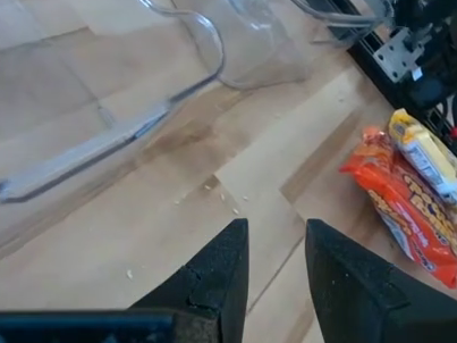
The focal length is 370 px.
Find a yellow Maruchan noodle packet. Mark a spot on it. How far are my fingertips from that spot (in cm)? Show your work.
Where the fingertips would meet: at (278, 234), depth ≈ 11.0 cm
Yellow Maruchan noodle packet: at (441, 168), depth ≈ 35.5 cm
Forward = object depth - fingertip depth = 35.5 - 11.0 = 24.5 cm
Right of the fingertips ≈ 18.1 cm
Down from the fingertips ≈ -2.1 cm
Total distance = √(forward² + right² + down²) = √(24.5² + 18.1² + (-2.1)²) = 30.5 cm
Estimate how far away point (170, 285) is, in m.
0.067
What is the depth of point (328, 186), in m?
0.351
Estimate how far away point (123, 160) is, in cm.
24.4
